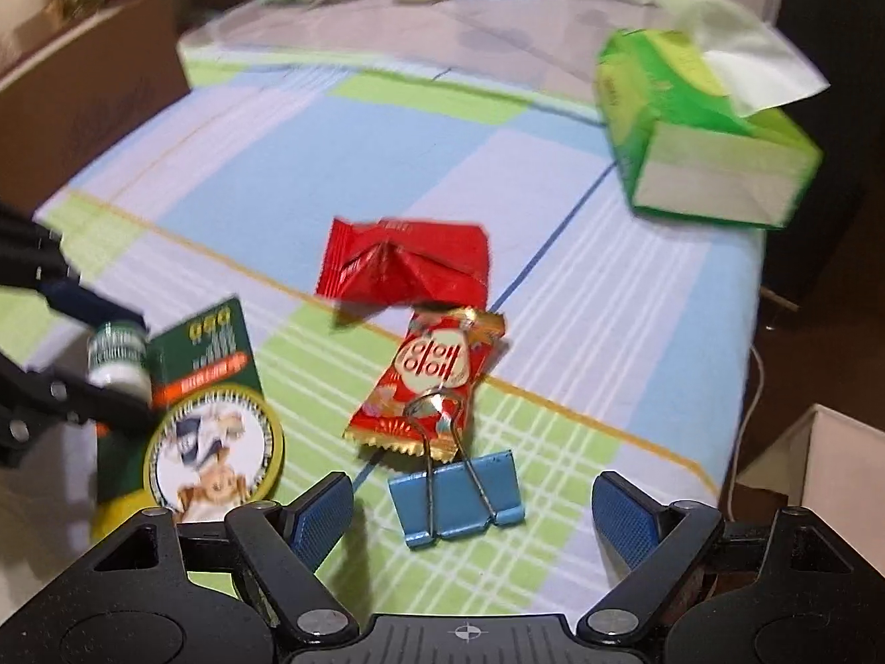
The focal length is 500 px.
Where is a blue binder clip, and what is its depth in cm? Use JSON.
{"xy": [456, 498], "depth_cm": 16.9}
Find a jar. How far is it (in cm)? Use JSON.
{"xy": [114, 353], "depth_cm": 18.1}
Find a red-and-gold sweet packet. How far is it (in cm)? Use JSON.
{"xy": [428, 380], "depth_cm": 18.7}
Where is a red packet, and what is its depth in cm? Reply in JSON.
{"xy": [401, 263], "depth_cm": 21.3}
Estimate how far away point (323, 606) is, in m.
0.06
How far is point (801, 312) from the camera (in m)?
1.06
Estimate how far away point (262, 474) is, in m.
0.18
